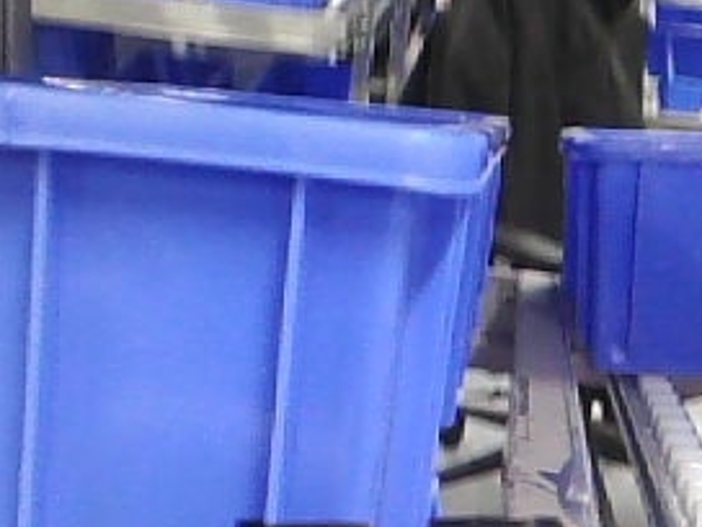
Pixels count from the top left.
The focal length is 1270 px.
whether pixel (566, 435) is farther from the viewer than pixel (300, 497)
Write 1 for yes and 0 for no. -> 1
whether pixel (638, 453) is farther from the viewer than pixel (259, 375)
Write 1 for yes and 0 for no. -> 1
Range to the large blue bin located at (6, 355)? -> 13 inches.
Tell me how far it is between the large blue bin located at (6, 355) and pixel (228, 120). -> My estimate is 4 inches.
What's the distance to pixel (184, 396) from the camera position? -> It's roughly 13 inches from the lens.
